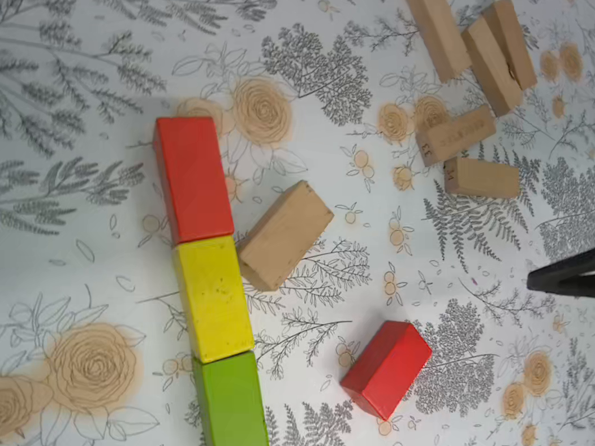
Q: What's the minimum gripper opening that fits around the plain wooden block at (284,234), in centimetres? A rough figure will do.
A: About 3 centimetres.
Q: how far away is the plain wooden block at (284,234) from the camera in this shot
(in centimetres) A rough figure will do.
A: 22 centimetres.
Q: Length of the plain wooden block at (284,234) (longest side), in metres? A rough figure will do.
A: It measures roughly 0.06 metres.
